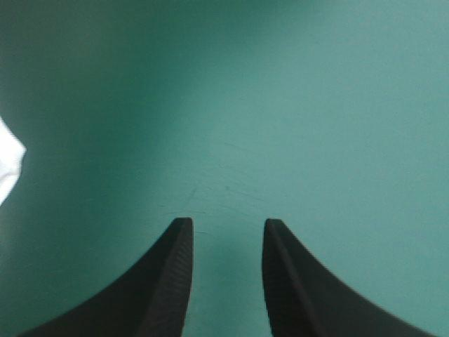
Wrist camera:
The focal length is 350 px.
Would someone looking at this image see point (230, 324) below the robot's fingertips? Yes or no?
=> yes
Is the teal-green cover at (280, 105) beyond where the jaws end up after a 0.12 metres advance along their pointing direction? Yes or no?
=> yes
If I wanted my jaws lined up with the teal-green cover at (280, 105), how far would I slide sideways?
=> right: 0.064 metres
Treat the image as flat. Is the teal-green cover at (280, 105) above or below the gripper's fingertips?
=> above
